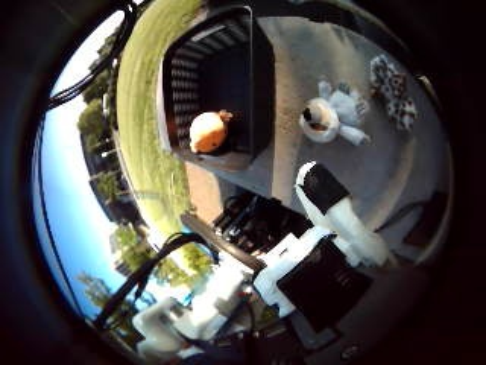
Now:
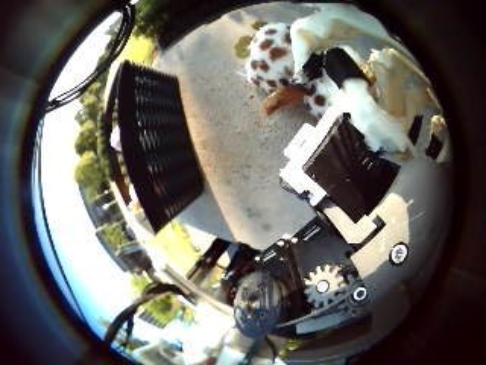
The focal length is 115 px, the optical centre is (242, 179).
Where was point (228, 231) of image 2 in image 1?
[268, 186]
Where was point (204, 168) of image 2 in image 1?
[277, 128]
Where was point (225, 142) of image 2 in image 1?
hidden
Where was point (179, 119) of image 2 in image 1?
[272, 82]
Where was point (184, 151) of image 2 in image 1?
[270, 109]
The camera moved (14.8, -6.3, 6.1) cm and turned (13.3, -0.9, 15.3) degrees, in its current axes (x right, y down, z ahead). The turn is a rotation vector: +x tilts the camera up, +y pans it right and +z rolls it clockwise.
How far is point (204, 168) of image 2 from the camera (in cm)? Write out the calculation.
Match in image 1: (277, 128)
Lens distortion: too large to triangulate
Depth ≈ 24.4 cm
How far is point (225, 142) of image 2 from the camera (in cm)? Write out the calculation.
Match in image 1: hidden, so can't triangulate
Depth ≈ 19.8 cm
